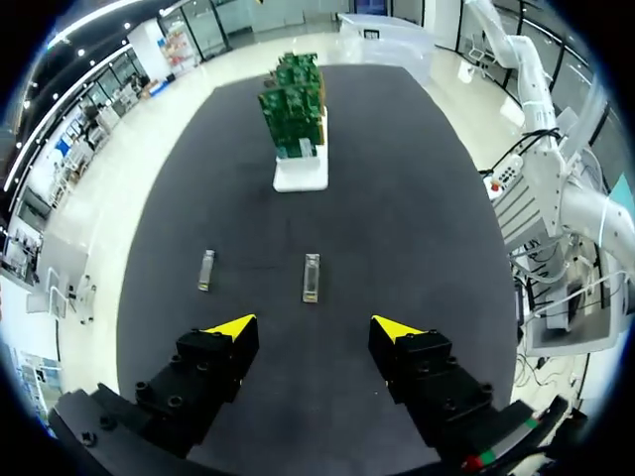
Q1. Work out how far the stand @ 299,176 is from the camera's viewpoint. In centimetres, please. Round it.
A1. 31

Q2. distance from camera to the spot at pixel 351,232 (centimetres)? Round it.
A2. 27

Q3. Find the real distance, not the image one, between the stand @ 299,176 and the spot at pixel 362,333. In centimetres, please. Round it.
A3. 24

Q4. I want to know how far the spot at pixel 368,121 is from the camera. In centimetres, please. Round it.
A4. 36

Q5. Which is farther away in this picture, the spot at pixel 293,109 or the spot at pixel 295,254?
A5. spot at pixel 295,254

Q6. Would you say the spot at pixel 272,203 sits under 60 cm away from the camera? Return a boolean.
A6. true

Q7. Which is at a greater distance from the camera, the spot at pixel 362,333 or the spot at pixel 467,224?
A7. spot at pixel 467,224

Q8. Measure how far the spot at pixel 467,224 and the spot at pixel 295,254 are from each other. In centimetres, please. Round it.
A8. 25

